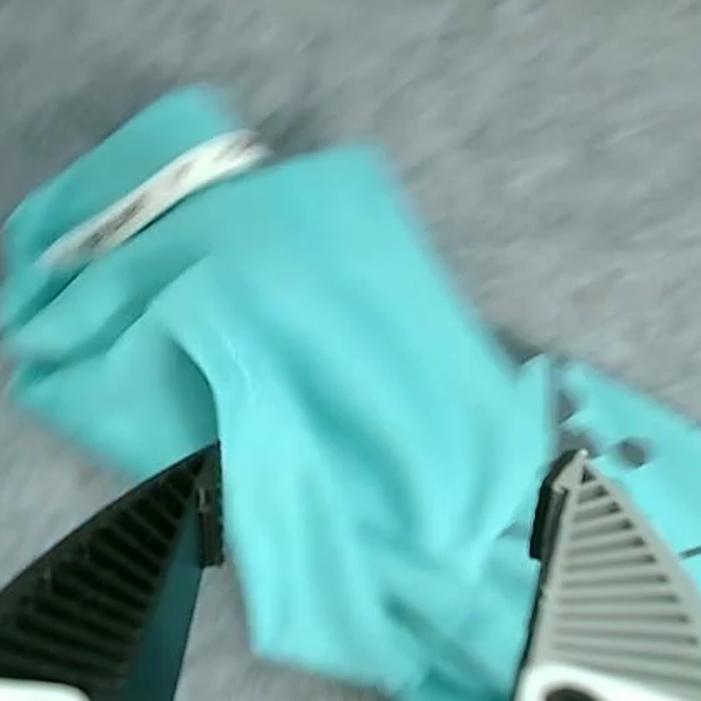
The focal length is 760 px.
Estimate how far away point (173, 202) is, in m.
0.215
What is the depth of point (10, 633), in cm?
8.6
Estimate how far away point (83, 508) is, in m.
0.236
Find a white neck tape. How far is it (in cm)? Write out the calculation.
Position in the image: (160, 193)
Edge pixels: (40, 266), (255, 139)
Apparent size = √((255 − 40)² + (266 − 139)²) = 250 px
Actual size ≈ 7.2 cm
Distance from the camera = focal length × actual size ÷ apparent size = 760 × 7.2 ÷ 250 = 21.9 cm
